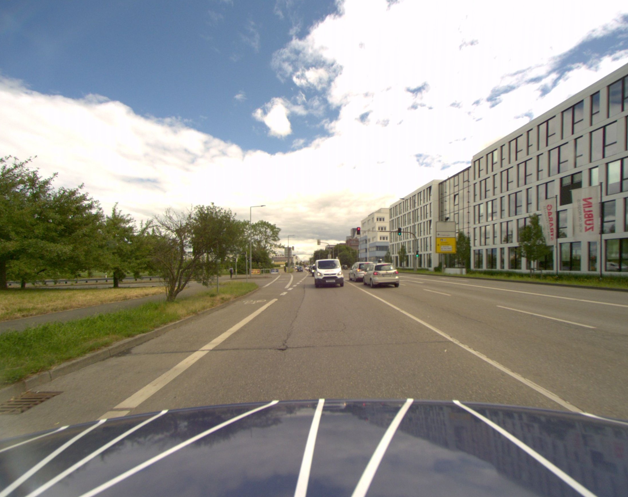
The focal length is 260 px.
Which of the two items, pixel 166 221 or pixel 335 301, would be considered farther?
pixel 335 301

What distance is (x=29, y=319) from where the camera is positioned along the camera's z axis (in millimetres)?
8094

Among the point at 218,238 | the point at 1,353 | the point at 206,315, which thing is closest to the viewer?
the point at 1,353

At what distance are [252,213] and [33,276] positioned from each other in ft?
75.5

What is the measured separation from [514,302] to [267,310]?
935 centimetres

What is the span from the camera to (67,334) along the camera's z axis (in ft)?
17.2

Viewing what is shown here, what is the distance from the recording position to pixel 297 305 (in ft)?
35.7

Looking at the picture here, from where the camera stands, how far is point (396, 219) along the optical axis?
73826mm

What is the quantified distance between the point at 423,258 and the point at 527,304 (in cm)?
5114

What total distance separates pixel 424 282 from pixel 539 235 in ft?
45.5

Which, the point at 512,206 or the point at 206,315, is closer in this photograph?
the point at 206,315

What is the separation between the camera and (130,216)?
21.6 metres

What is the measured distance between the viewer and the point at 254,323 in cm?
771

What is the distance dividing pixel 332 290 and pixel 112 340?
1266 cm

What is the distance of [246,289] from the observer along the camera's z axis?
1634 centimetres

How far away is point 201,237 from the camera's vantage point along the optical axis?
9459 millimetres

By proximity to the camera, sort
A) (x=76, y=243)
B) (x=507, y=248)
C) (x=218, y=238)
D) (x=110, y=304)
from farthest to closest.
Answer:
(x=507, y=248), (x=76, y=243), (x=110, y=304), (x=218, y=238)

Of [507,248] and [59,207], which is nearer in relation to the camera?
[59,207]

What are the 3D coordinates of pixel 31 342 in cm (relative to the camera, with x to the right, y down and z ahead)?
(-485, 163, 455)

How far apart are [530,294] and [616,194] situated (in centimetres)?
2190

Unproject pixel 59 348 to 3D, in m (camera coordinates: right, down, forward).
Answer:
(-4.34, 1.72, 4.49)

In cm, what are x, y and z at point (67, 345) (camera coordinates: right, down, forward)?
(-438, 172, 467)

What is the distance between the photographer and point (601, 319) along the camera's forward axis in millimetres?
6413
